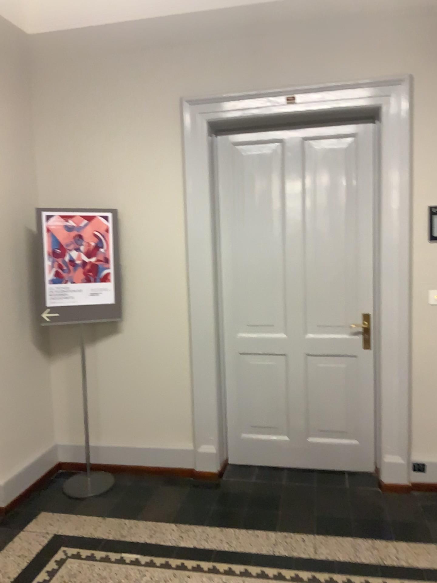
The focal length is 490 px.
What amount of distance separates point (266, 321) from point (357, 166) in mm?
1169

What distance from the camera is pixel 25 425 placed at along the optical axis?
10.3 ft

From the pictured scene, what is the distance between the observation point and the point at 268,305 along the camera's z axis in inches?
130

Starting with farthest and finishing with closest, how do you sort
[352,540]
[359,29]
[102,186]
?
[102,186], [359,29], [352,540]

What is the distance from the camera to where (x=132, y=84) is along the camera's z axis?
318cm

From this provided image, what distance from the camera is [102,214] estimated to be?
315 cm

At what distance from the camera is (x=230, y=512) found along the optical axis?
2814 mm

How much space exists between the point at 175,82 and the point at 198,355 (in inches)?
69.6

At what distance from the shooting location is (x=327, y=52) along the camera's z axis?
2.91m

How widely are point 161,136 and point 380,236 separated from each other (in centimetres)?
154

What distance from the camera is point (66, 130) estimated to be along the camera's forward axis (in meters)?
3.29

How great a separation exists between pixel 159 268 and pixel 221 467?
4.64 feet

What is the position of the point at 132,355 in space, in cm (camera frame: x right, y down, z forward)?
(-59, 48, 335)

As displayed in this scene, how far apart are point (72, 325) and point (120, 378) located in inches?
19.5

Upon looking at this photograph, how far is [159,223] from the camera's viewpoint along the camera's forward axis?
322 cm

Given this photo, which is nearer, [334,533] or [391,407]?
[334,533]

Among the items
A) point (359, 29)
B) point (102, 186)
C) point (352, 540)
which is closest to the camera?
point (352, 540)

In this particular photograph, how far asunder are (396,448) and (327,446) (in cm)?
45

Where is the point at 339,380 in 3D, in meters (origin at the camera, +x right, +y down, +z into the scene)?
(0.81, 0.64, 3.25)

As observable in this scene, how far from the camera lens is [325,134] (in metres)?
3.12

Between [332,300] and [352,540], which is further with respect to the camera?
[332,300]

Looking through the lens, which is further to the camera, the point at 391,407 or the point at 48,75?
the point at 48,75

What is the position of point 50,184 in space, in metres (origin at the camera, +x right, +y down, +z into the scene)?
(-1.15, -0.69, 3.34)
